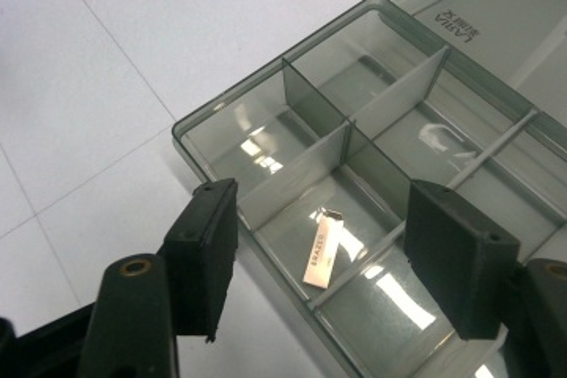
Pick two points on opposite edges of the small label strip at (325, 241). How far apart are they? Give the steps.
Actual span ≈ 3.7 cm
Endpoints: (315, 285), (333, 212)
Span in the image = √((333 − 315)² + (285 − 212)²) = 75 px
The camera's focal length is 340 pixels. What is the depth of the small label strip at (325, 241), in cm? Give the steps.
Distance from the camera = focal length × actual span ÷ span in the image = 340 × 3.7 ÷ 75 = 16.8 cm
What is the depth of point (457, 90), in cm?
19.9
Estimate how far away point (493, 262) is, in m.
0.068
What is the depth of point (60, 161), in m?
0.198
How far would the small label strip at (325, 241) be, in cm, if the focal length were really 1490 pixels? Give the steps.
Distance from the camera = focal length × actual span ÷ span in the image = 1490 × 3.7 ÷ 75 = 73.5 cm
